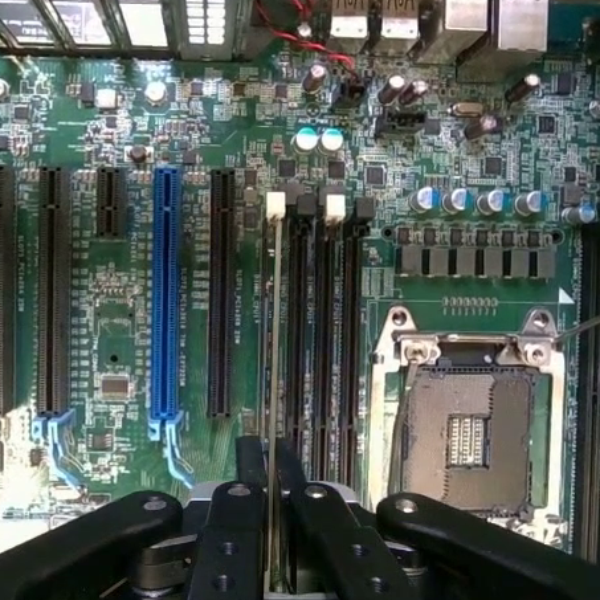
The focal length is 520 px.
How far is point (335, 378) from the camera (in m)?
0.196
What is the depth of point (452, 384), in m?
0.197
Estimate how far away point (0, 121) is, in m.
0.192
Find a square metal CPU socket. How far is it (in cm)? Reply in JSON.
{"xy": [466, 416], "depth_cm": 19.8}
